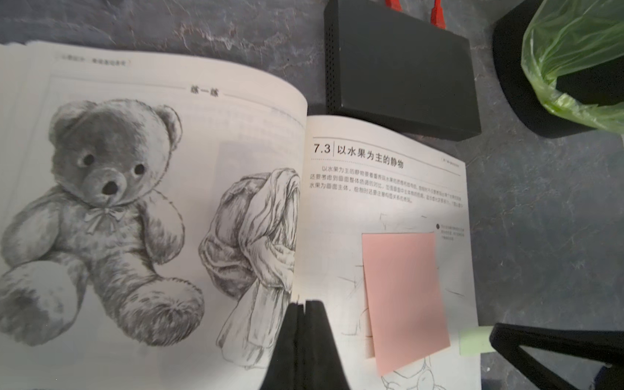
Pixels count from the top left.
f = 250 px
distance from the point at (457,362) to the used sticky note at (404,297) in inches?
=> 3.0
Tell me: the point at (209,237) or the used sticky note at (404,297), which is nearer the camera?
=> point at (209,237)
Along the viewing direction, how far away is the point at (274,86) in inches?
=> 5.9
